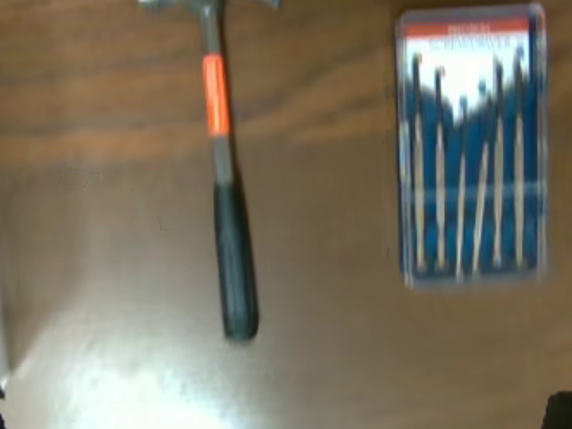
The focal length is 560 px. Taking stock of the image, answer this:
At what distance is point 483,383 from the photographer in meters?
0.302

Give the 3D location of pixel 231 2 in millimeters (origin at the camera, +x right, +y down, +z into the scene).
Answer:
(-27, -103, 274)

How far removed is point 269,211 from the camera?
285 mm

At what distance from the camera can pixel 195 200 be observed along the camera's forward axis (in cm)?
28.2

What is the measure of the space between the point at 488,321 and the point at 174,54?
0.212 meters

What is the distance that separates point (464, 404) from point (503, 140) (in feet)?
0.464

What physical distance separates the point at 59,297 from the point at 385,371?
175mm

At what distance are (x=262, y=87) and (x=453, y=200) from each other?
11.1 centimetres

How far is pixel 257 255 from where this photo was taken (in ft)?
0.943

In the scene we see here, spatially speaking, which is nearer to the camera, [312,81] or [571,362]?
[312,81]

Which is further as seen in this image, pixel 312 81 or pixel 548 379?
pixel 548 379

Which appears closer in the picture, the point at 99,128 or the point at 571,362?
the point at 99,128

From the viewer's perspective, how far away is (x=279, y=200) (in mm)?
285

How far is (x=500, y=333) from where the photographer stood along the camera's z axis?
0.300 m

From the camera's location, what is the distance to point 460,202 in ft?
0.934

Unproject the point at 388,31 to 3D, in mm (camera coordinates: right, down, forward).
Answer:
(50, -90, 280)

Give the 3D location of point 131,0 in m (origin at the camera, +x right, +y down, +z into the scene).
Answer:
(-0.075, -0.103, 0.271)

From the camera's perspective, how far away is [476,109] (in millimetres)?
282

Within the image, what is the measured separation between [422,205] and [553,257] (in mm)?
78

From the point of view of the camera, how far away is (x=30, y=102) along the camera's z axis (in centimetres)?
27.3

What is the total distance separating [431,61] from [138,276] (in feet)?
0.597
